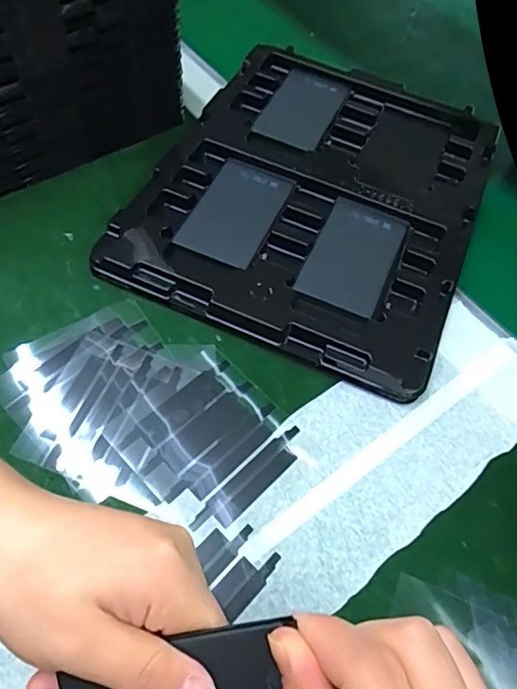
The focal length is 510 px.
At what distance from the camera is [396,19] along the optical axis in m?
0.54

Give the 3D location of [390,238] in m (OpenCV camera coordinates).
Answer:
(0.091, -0.073, 0.352)

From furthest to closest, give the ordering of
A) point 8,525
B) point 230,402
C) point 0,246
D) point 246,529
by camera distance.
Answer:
point 0,246
point 230,402
point 246,529
point 8,525

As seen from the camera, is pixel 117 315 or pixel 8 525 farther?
pixel 117 315

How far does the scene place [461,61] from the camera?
1.683 ft

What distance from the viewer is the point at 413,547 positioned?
26.0cm

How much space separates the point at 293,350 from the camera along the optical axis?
306mm

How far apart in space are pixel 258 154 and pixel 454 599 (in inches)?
12.31

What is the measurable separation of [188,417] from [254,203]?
161 mm

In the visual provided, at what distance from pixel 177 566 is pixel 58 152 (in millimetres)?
302

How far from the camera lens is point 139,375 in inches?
11.58

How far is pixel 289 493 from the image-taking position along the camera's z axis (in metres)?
0.27

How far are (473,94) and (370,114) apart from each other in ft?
0.46

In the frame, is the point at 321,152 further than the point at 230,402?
Yes

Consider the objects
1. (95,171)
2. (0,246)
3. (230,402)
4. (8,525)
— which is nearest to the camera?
(8,525)

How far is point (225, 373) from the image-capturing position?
30.2cm

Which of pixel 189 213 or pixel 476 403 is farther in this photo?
pixel 189 213

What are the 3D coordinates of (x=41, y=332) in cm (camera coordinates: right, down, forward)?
(-12.9, -0.7, 30.3)

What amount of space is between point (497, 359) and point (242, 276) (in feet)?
0.55

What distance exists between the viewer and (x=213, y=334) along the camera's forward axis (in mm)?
315

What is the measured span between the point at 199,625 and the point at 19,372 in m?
0.18

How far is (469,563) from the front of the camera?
0.26 m

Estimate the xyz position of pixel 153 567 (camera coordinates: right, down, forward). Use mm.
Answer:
(-37, 78, 178)
